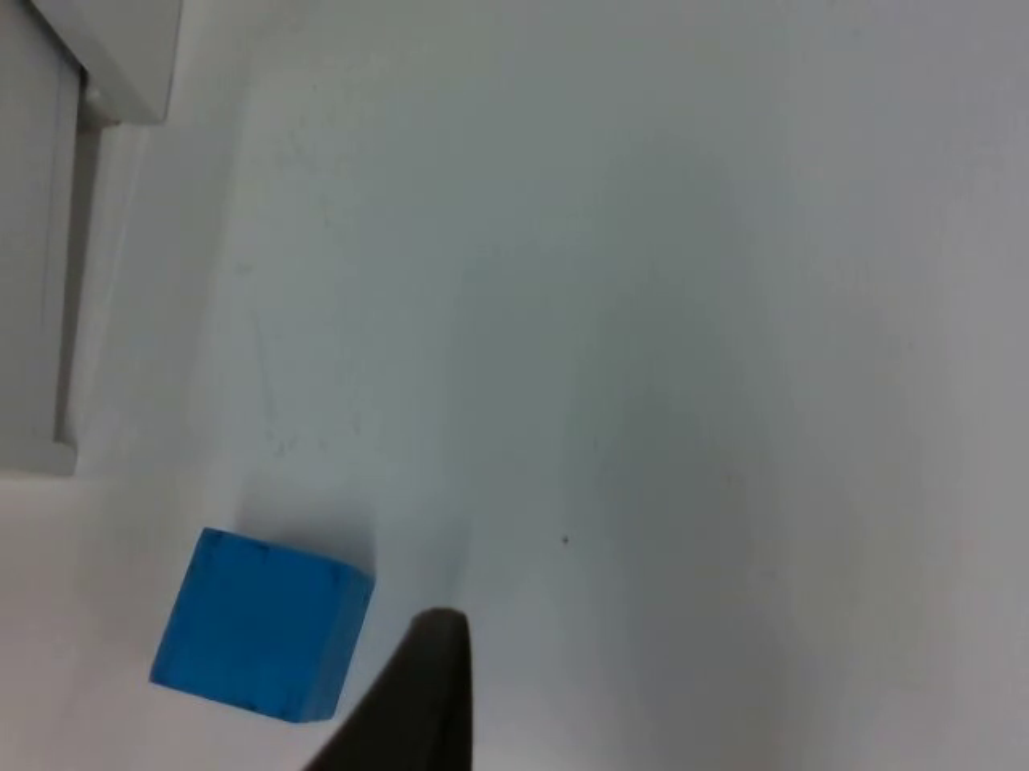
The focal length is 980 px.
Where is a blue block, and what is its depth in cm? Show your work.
Pixel: (266, 622)
Opposite edges: (177, 601), (351, 653)
Size in pixels = sqrt((351 - 177)^2 + (653 - 601)^2) = 182 px
Actual size: about 6.0 cm
Depth = focal length * actual size / size in pixels = 980 * 6.0 / 182 = 32.3 cm
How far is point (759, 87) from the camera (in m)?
0.40
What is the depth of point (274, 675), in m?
0.29
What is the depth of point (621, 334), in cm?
37.0
